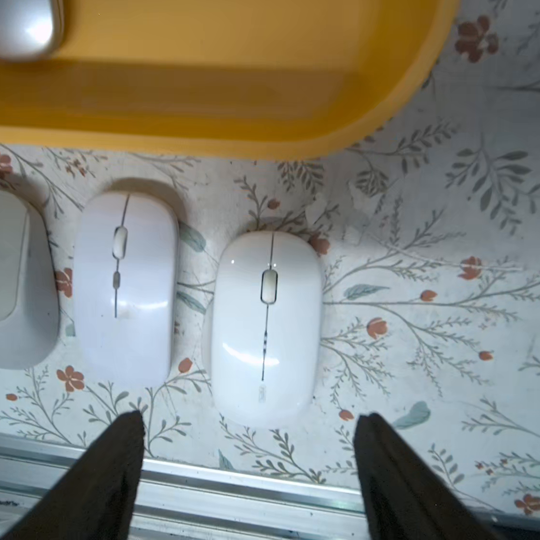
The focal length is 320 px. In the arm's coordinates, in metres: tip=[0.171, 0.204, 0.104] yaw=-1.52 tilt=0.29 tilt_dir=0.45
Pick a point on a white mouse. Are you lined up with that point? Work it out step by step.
White mouse: at (268, 280)
Spot straight below the gripper: (270, 322)
Error right in the image ≈ -0.001 m
Error up in the image ≈ 0.019 m
Image right, in the arm's axes = (cos(yaw), sin(yaw)) = (cos(-1.52), sin(-1.52)) = (0.051, -0.999)
Image up, in the arm's axes = (-sin(yaw), cos(yaw)) = (0.999, 0.051)
Move = error right × image right + error up × image up = -0.001 × (0.051, -0.999) + 0.019 × (0.999, 0.051) = (0.019, 0.002) m
Target = tip + move = (0.171, 0.204) + (0.019, 0.002) = (0.190, 0.206) m
Length of the move = √(0.019² + 0.002²) = 0.019 m
Lined up (within 0.02 m)? 0.019 < 0.02, so yes
